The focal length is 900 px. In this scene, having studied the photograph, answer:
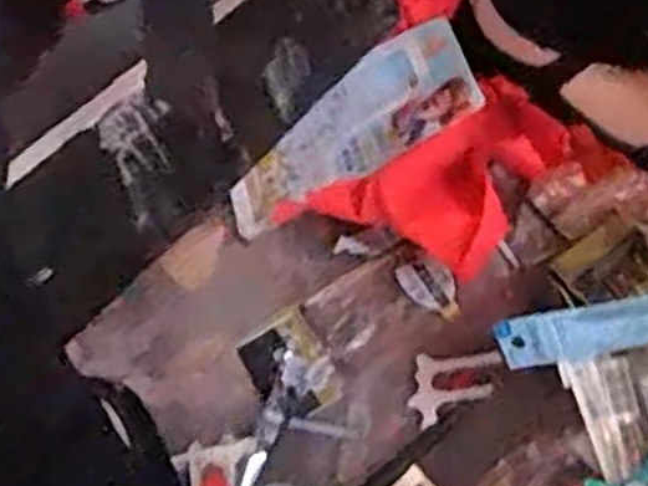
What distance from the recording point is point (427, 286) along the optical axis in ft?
1.781

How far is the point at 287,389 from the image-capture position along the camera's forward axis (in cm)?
53.2

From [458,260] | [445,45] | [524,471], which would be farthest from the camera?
[445,45]

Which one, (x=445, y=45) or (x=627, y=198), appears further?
(x=445, y=45)

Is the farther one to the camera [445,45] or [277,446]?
[445,45]

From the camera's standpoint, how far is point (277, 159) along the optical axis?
1.987ft

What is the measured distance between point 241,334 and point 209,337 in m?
0.019

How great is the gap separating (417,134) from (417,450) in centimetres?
19.1

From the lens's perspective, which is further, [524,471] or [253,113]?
[253,113]

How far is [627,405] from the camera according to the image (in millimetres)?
433

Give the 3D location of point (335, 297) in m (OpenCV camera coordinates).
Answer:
(0.009, 0.033, 0.559)

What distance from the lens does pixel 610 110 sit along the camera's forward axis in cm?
53.7

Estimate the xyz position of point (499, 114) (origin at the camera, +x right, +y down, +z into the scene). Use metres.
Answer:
(0.112, -0.082, 0.557)

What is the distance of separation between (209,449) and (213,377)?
45 millimetres

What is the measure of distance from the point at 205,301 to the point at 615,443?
0.269 metres

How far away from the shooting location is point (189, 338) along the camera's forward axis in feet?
1.856

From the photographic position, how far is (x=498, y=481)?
448 mm

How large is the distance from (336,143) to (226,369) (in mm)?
159

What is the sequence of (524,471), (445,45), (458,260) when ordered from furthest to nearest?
(445,45) → (458,260) → (524,471)

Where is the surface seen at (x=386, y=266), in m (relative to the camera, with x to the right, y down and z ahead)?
(0.040, 0.014, 0.559)

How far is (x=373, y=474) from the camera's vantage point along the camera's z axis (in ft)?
1.664

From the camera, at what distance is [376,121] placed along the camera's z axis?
0.581 meters

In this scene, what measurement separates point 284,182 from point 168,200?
0.321 feet
